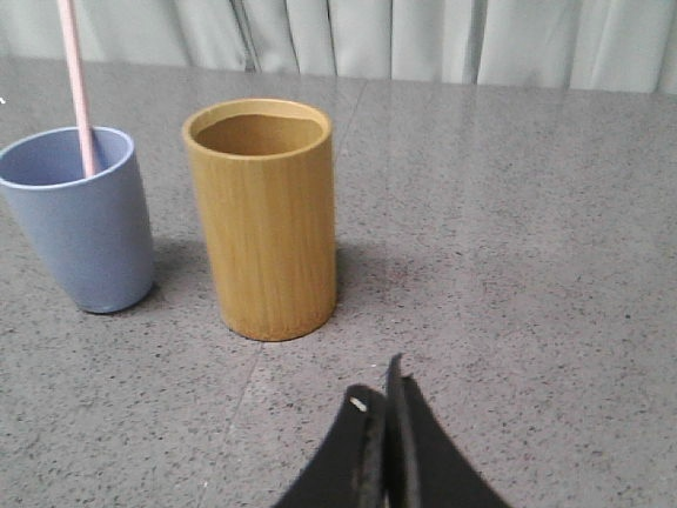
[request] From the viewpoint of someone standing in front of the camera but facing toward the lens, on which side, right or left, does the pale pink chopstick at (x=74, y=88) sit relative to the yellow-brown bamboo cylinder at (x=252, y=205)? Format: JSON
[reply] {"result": "right"}
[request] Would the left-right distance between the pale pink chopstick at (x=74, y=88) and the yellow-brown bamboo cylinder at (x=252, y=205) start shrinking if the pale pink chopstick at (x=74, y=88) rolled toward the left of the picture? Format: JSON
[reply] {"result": "no"}
